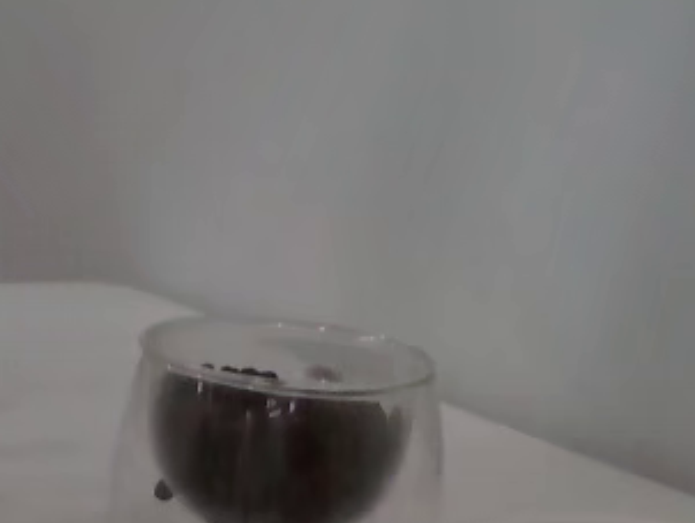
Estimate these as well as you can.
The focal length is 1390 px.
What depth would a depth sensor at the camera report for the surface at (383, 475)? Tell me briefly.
It's 15 in away.
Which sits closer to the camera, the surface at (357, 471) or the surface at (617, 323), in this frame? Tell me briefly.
The surface at (357, 471), by the look of it.
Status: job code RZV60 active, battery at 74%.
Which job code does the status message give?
The job code is RZV60.
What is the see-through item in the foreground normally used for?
It is normally used for holding and serving drinks.
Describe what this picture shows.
A clear double-walled glass holding something dark stands on a white surface in front of a plain grey wall.
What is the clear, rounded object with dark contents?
It is a double-walled glass cup.
